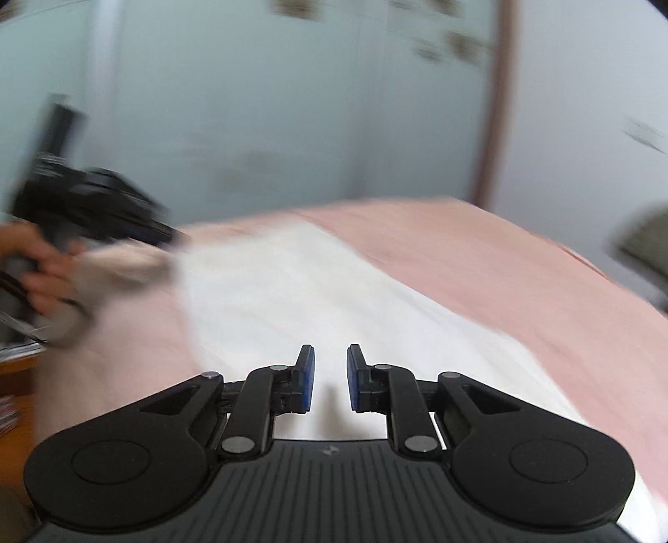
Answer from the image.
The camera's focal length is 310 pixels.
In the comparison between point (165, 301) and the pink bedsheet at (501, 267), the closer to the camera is point (165, 301).
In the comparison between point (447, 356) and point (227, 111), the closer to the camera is point (447, 356).
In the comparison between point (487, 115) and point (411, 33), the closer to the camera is point (411, 33).
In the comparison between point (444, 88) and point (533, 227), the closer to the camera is point (444, 88).
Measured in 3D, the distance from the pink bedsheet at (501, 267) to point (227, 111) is 28.9 in.
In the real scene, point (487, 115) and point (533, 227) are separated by 24.8 in, point to point.
